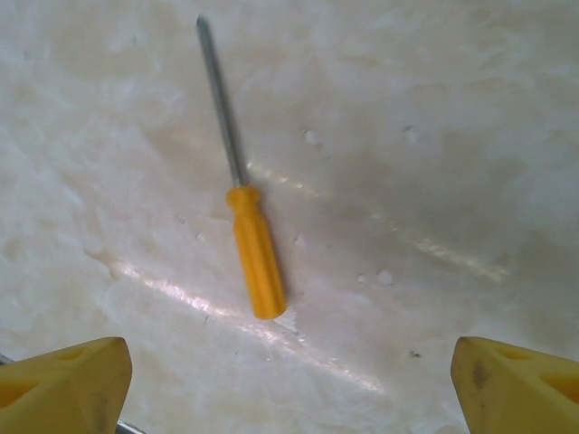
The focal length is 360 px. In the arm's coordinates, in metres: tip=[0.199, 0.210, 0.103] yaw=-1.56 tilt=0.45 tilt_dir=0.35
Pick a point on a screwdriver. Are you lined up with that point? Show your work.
Screwdriver: at (256, 260)
Going straight down, the gripper lands at: (319, 282)
Offset right in the picture ≈ -0.030 m
Offset up in the picture ≈ 0.013 m
Picture right, in the arm's axes = (cos(yaw), sin(yaw)) = (cos(-1.56), sin(-1.56)) = (0.011, -1.000)
Picture up, in the arm's axes = (-sin(yaw), cos(yaw)) = (1.000, 0.011)
Move = offset right * picture right + offset up * picture up = -0.030 * (0.011, -1.000) + 0.013 * (1.000, 0.011) = (0.013, 0.030) m
Target = tip + move = (0.199, 0.210) + (0.013, 0.030) = (0.212, 0.240) m
Distance to move = sqrt(0.013^2 + 0.030^2) = 0.033 m
Lined up (within 0.02 m)? 0.033 >= 0.02, so no
